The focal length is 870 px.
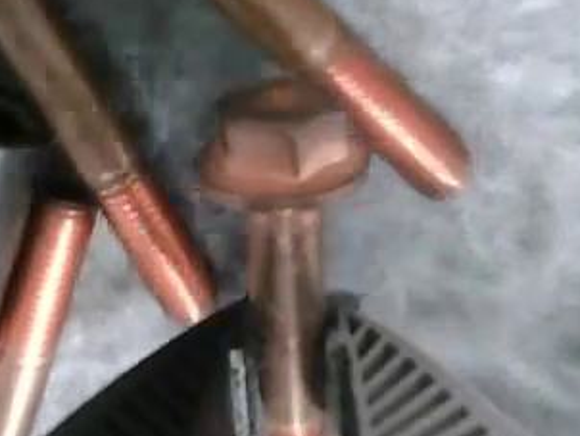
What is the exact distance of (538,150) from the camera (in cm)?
12.4

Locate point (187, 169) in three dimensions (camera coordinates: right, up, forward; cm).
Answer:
(-1.5, 0.7, 12.9)

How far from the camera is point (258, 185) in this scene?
0.354 ft

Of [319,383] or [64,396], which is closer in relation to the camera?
[319,383]

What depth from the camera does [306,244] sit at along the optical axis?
0.114 meters

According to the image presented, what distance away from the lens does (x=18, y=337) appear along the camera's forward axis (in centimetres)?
13.8

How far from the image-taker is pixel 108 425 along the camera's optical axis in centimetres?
10.2

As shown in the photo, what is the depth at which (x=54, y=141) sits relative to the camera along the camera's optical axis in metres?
0.121

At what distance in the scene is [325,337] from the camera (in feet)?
0.398

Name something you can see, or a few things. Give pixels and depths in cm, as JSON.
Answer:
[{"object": "copper hex-head bolt", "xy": [277, 154], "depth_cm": 10.6}]

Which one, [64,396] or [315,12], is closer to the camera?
[315,12]

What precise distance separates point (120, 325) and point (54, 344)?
11mm

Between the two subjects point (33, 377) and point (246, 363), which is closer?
point (246, 363)

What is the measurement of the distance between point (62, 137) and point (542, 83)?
0.219ft

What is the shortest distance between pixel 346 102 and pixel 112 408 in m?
0.049

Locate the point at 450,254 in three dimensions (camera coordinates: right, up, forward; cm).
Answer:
(2.5, -0.6, 13.3)

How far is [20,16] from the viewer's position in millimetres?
111
